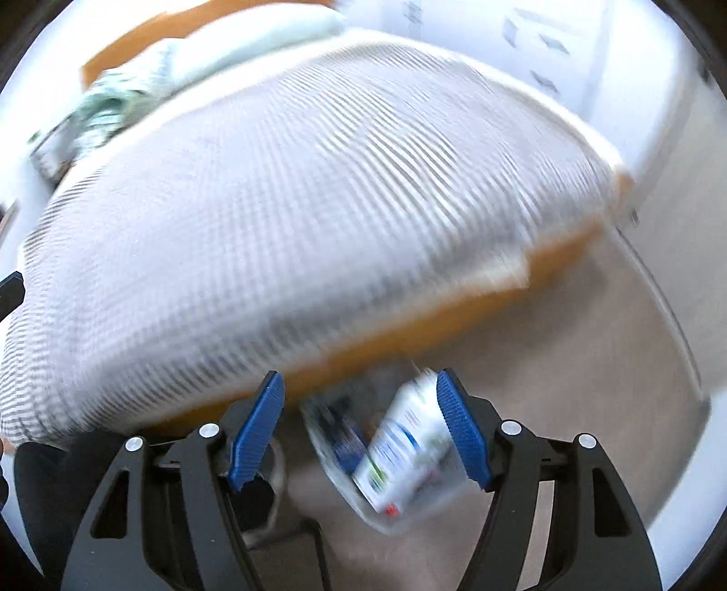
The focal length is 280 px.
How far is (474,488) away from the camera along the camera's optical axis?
1.694 feet

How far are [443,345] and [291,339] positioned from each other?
520 mm

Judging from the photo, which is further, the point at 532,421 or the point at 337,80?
the point at 532,421

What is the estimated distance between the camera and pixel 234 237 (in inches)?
10.02

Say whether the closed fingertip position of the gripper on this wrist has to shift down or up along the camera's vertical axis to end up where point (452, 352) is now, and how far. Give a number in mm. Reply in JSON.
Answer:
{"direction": "down", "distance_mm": 91}

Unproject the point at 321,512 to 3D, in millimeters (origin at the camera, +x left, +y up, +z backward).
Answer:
(98, -509, -537)

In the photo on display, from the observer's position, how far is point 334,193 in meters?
0.270

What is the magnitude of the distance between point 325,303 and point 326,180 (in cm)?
13.7

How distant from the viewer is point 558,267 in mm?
650

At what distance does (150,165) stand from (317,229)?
0.444 m

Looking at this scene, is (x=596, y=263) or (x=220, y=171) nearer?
(x=220, y=171)

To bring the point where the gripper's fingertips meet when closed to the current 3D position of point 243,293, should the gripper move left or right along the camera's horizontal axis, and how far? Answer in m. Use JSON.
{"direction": "left", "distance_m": 0.108}

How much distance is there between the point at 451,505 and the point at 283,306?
1.973ft

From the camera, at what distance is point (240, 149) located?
0.355 meters

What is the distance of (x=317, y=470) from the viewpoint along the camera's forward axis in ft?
1.951

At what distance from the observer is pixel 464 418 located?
0.088m

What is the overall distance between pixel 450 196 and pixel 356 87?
0.399m

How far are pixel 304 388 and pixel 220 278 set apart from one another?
0.259 meters

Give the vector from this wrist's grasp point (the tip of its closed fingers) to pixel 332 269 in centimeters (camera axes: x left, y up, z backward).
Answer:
(2.7, 6.7, -12.0)

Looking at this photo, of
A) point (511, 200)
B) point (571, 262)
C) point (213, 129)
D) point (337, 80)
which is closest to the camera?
point (511, 200)

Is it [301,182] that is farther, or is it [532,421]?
[532,421]

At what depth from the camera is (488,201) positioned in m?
0.277

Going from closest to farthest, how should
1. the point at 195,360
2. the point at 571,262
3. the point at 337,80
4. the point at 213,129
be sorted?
the point at 195,360 → the point at 213,129 → the point at 337,80 → the point at 571,262

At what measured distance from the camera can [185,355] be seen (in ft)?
0.756

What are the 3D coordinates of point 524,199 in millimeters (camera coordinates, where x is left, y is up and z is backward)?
(-201, 128, -287)

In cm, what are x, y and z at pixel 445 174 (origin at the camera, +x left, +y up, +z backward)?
(-9.4, 14.4, -28.0)

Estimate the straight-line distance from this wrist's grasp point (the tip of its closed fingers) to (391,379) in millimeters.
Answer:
396
